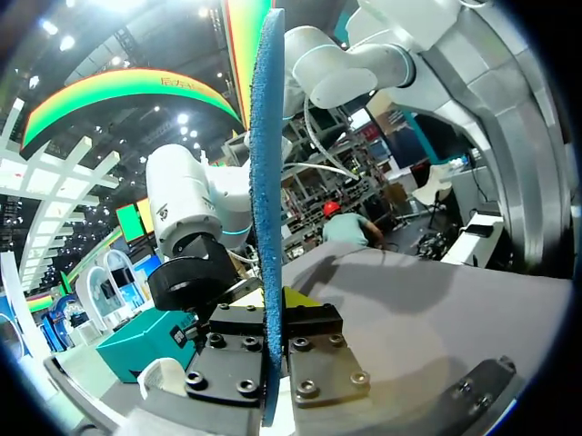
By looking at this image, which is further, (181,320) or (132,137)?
(132,137)

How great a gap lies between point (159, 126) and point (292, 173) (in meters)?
4.62

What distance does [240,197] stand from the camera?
12.33 inches

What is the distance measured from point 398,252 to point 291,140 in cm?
189.6

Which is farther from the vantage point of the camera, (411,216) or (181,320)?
(411,216)

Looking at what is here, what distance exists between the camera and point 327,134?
2.47 metres

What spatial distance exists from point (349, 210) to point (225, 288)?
2470mm

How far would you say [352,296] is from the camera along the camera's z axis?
37.3cm

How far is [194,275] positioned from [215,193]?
0.582 ft

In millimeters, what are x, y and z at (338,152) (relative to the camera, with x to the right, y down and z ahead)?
(736, -880, 2428)

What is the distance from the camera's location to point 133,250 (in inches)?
209.09

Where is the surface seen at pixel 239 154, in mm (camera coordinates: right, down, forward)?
(-550, -771, 2252)

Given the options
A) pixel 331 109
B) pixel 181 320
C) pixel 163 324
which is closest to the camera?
pixel 163 324

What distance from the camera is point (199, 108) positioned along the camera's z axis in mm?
4514

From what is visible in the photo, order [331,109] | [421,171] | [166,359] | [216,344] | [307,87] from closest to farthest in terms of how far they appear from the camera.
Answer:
[216,344] < [166,359] < [307,87] < [331,109] < [421,171]

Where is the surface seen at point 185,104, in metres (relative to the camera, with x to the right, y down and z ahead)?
(-2.686, -3.102, 4.101)

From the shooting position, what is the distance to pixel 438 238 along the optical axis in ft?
4.15

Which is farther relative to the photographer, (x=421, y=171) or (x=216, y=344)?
(x=421, y=171)

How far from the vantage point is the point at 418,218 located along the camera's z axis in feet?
7.51

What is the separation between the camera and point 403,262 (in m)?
0.37

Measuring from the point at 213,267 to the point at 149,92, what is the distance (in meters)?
4.72

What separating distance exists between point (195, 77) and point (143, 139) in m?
2.38

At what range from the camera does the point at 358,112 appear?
4.59 metres
